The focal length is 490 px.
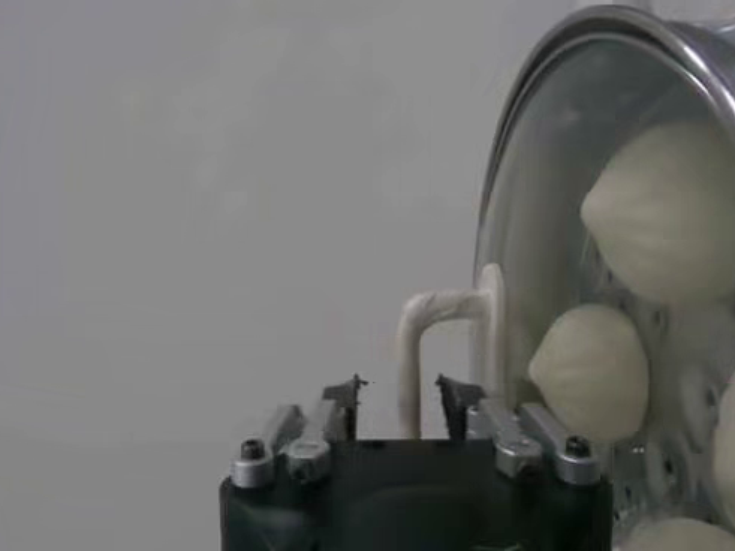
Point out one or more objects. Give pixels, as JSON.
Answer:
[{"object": "white handle", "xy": [418, 324]}]

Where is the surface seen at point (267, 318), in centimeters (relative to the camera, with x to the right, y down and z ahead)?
(-10.4, 4.4, 51.1)

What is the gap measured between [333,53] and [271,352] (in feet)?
1.081

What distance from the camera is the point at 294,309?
0.513m

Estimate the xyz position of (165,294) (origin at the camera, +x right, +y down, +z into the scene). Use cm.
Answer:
(-20.8, 1.9, 50.9)

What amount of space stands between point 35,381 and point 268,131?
0.348 metres

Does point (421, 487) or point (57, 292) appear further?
point (57, 292)

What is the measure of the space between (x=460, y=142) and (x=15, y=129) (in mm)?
471

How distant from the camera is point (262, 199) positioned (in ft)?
1.713

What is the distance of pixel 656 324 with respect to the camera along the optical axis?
0.236 meters

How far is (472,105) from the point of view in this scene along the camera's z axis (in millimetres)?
540

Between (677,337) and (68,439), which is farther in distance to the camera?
(68,439)

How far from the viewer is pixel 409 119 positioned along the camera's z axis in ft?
1.761

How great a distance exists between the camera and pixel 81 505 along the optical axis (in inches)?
19.12

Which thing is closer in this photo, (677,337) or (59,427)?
(677,337)

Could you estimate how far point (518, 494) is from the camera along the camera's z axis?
0.462 feet

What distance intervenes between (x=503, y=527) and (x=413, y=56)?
518 mm

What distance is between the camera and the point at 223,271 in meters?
0.514
